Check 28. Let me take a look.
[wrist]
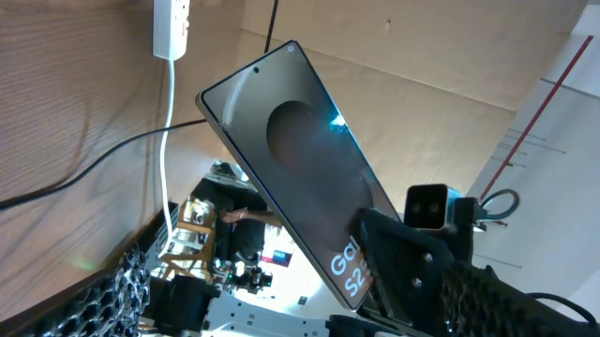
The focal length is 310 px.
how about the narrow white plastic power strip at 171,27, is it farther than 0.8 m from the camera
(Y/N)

N

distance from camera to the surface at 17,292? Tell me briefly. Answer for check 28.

I'd say 0.302 m.

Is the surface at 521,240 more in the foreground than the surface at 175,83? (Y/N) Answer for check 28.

N

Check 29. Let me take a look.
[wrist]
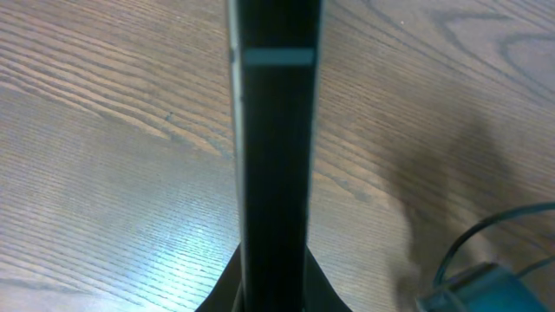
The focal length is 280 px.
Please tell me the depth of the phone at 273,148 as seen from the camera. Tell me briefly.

0.051 m or so.

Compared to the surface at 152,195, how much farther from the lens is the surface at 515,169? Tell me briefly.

0.048 m, approximately.

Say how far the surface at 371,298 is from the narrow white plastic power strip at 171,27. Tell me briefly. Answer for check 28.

approx 0.403 m

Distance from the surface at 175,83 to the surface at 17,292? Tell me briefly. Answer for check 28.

That's roughly 0.356 m.

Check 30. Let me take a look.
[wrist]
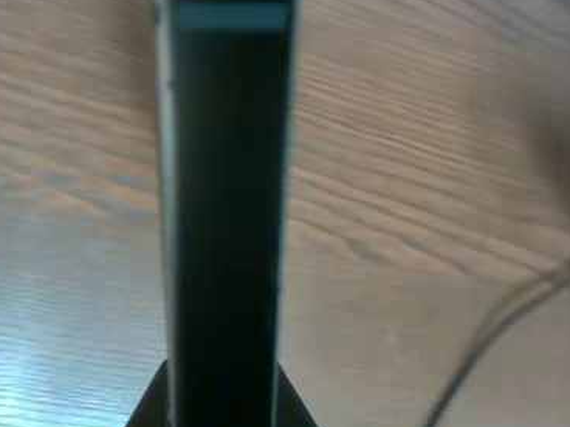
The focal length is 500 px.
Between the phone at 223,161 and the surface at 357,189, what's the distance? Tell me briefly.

roughly 0.322 m

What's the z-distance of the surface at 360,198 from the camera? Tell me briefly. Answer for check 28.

Approximately 0.214 m.

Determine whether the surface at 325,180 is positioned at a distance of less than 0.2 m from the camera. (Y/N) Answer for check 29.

N

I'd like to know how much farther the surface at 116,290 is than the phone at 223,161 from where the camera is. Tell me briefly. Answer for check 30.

By about 0.254 m.

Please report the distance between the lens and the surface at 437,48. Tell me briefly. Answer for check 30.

I'd estimate 0.392 m.

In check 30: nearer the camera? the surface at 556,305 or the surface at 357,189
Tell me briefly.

I'd say the surface at 357,189.

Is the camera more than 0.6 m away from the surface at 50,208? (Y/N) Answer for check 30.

N

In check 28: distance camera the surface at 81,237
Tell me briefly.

Its depth is about 0.379 m.

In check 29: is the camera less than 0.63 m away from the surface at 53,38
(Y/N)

Y

